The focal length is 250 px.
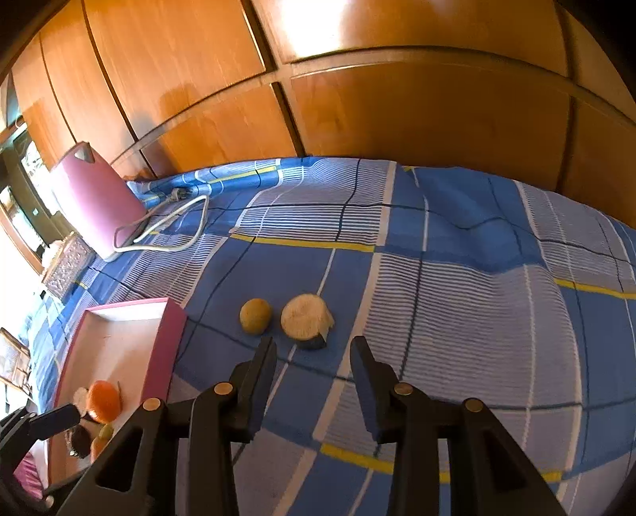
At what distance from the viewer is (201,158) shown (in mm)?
381

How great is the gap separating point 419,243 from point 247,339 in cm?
16.1

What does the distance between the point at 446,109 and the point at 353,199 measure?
0.546ft

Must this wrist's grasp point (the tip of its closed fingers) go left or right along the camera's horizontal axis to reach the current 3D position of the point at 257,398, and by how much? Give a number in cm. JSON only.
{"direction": "left", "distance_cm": 2.1}

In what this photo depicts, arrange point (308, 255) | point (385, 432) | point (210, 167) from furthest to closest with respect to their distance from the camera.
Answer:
point (210, 167) → point (308, 255) → point (385, 432)

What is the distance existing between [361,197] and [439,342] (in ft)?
0.532

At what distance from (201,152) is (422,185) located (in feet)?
1.220

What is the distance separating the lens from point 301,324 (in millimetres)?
156

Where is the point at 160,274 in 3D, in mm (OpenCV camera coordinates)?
(-195, -3, 269)

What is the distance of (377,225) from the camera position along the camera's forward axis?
0.210 meters

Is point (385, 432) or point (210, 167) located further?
point (210, 167)

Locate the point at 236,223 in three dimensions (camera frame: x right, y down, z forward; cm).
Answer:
(-9.4, -6.6, 28.6)

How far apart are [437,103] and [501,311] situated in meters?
0.236

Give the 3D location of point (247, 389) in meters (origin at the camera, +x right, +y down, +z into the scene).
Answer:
(-0.023, 0.040, 0.077)

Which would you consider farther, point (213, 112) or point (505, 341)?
point (213, 112)

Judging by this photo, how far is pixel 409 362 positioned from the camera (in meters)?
0.141

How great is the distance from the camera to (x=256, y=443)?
0.128m

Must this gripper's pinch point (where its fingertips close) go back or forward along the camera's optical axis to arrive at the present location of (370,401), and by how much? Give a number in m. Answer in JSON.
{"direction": "back", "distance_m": 0.054}

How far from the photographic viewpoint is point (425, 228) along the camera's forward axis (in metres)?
0.193

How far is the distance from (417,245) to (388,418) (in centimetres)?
15.8

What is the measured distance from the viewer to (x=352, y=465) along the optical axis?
0.109 metres

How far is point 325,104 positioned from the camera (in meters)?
0.256

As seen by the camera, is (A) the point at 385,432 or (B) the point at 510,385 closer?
(A) the point at 385,432

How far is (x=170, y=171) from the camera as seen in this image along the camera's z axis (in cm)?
42.7

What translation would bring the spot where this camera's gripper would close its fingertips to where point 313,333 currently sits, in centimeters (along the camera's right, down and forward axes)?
(-0.1, -0.1, 2.2)

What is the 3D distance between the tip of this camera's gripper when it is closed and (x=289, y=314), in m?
0.039

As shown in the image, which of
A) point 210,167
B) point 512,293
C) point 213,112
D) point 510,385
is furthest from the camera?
point 210,167
